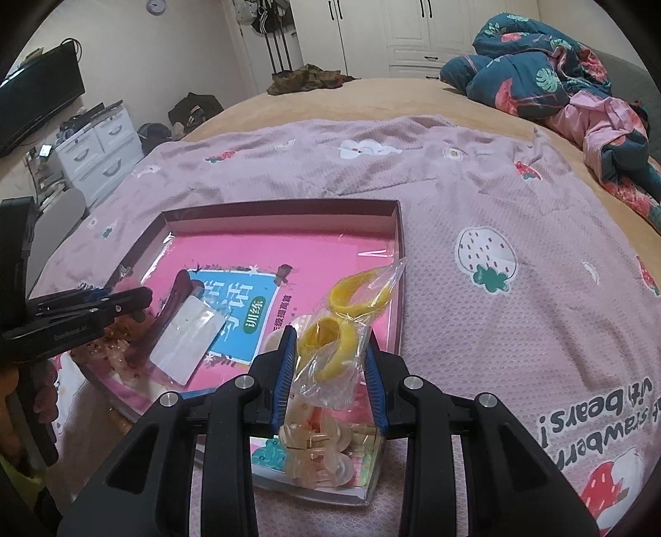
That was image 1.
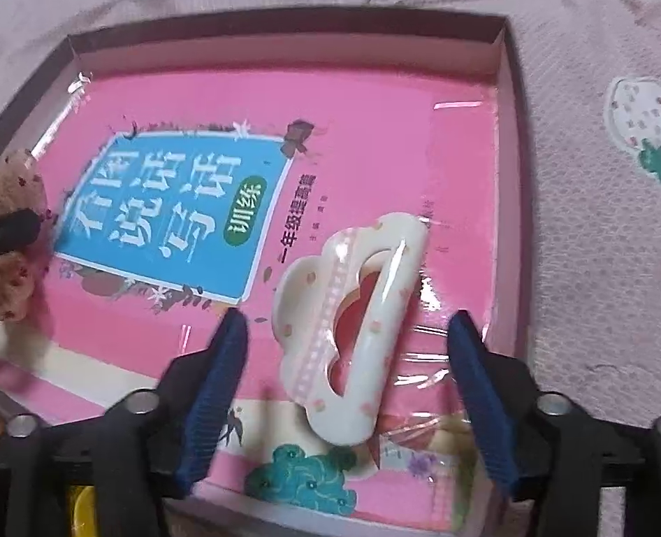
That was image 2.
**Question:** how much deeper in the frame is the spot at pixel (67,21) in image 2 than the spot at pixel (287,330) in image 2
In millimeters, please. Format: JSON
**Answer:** {"result_mm": 169}

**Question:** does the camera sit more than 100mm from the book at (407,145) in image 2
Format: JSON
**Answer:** {"result": true}

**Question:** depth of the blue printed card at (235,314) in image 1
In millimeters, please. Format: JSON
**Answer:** {"result_mm": 202}

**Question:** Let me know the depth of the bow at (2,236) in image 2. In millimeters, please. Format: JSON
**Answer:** {"result_mm": 152}

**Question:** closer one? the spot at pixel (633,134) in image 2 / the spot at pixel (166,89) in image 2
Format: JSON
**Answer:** {"result": "spot at pixel (633,134) in image 2"}

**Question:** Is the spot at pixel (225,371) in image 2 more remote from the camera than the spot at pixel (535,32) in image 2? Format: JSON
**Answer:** {"result": false}

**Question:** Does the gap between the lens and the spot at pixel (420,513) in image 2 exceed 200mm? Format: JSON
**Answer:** {"result": false}

